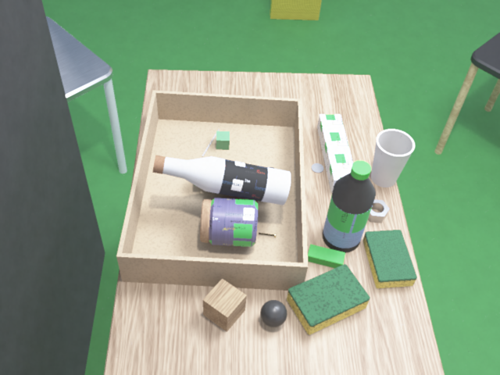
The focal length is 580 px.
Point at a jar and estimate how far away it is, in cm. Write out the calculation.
Pixel: (229, 222)
Opposite edges: (201, 220), (256, 223)
Size in the image = √((256 - 201)² + (223 - 220)²) = 55 px
Physical size ≈ 9.2 cm
Depth = focal length × physical size / size in the image = 580 × 9.2 / 55 = 97.0 cm
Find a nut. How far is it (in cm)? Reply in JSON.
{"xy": [380, 208], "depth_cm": 107.5}
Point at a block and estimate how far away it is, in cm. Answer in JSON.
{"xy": [325, 256], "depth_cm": 98.8}
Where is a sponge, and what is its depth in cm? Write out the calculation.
Pixel: (327, 298)
Opposite edges: (295, 313), (360, 282)
Size in the image = √((360 - 295)² + (313 - 282)²) = 72 px
Physical size ≈ 11.8 cm
Depth = focal length × physical size / size in the image = 580 × 11.8 / 72 = 95.1 cm
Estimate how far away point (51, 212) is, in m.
1.288
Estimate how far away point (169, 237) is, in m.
1.016
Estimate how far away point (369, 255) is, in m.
1.001
